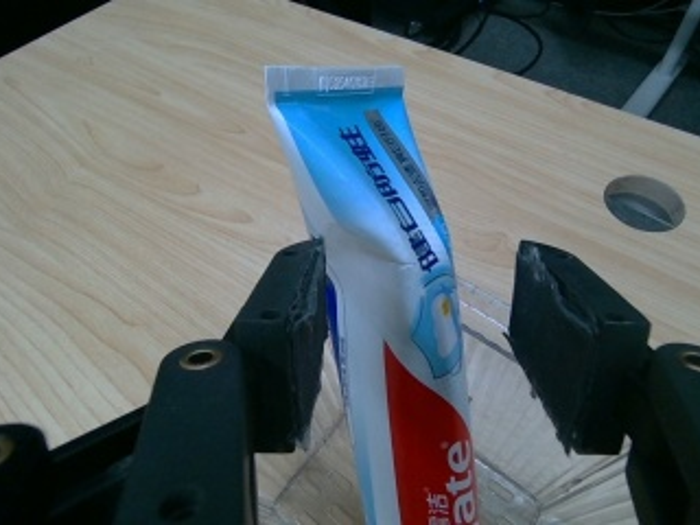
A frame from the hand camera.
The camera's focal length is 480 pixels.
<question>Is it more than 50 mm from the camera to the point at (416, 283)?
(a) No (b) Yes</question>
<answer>(b)</answer>
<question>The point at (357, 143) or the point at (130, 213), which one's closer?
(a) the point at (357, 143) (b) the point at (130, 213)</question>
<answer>(a)</answer>
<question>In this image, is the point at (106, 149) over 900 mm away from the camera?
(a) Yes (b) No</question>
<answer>(b)</answer>
